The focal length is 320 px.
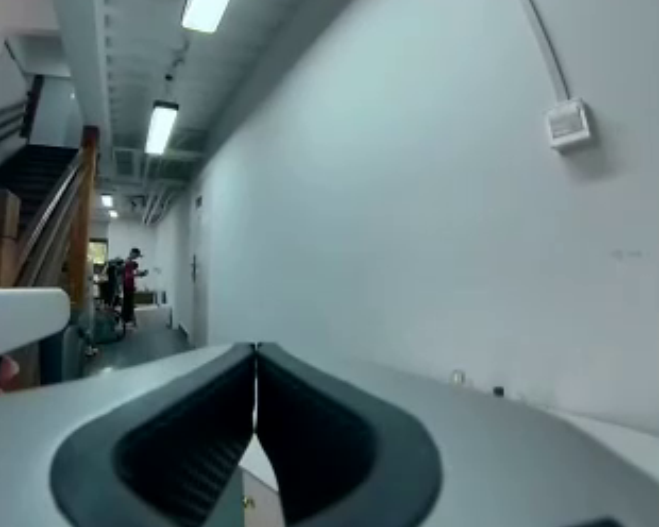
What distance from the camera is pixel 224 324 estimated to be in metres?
2.781

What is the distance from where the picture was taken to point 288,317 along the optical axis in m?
1.759

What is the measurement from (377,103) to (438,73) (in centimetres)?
28.9

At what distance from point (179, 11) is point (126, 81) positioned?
3.672 feet

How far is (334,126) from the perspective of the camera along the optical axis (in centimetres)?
135.6

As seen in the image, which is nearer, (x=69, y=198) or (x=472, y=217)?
(x=472, y=217)

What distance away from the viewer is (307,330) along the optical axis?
159.8 cm

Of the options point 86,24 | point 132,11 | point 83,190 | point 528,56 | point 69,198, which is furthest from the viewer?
point 83,190

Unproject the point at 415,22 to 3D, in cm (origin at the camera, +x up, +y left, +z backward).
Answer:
(79.7, -34.0, -91.2)

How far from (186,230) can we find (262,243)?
273.8 centimetres

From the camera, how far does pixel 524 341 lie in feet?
2.507

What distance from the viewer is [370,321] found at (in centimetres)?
122.0

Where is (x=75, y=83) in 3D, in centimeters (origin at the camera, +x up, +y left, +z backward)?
(128.4, 189.0, -165.1)

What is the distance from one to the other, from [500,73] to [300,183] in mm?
1094

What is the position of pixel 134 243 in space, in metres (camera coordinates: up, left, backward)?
(0.195, 2.924, -4.315)

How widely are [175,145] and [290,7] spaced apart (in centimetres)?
257.3

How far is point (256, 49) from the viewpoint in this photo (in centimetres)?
201.1

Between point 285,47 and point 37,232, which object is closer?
point 37,232

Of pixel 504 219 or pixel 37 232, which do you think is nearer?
pixel 504 219

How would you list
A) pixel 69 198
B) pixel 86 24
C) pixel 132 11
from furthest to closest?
pixel 69 198
pixel 132 11
pixel 86 24

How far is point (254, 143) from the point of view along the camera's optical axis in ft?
7.213

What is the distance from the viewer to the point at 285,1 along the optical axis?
5.036ft

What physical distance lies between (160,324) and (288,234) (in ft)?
12.539
